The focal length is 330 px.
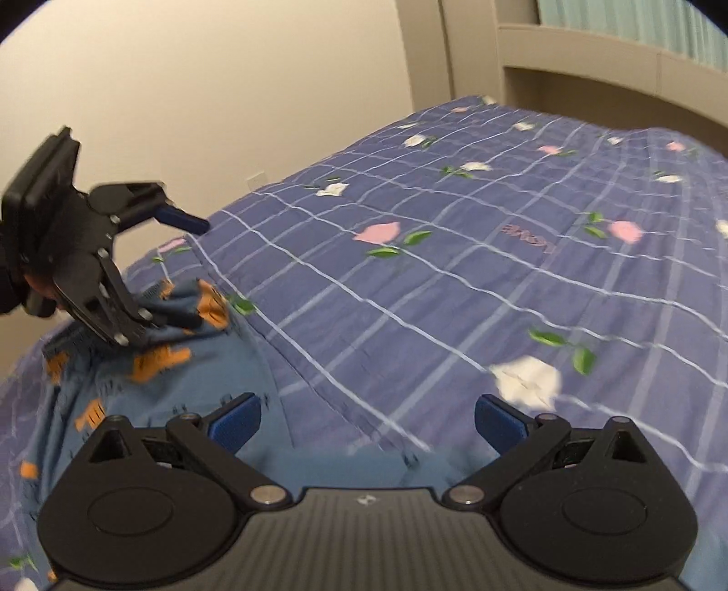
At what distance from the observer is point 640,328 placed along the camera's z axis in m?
0.201

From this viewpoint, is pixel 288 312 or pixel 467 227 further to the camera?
pixel 467 227

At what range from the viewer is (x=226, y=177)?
1.174 metres

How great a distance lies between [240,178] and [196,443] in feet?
4.486

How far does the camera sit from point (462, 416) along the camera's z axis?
20.3 centimetres

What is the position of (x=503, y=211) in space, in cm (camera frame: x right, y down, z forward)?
(16.2, -12.5, 37.1)

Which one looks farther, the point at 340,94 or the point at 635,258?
the point at 340,94

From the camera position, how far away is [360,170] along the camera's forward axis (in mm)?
537

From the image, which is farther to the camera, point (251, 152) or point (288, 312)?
point (251, 152)

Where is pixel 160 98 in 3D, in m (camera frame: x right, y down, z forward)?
(-0.740, -0.773, 0.845)

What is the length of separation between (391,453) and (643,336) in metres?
0.206

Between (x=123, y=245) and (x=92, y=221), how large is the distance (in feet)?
3.573

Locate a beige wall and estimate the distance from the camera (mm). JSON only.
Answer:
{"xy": [205, 91], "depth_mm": 941}

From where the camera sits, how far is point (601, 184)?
0.399m

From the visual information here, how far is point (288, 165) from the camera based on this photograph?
1.322 meters

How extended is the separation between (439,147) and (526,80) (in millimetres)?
1192

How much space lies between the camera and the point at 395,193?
0.444 metres

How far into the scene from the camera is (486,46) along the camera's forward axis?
3.539ft
